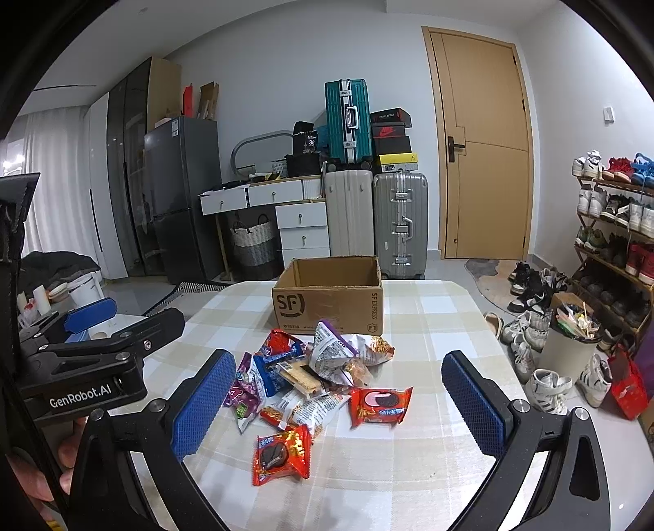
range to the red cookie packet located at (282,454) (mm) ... 213
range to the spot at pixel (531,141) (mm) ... 1529
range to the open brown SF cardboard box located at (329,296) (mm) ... 429
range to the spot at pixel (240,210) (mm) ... 1784
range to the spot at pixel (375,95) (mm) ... 1627
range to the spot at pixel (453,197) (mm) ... 1889
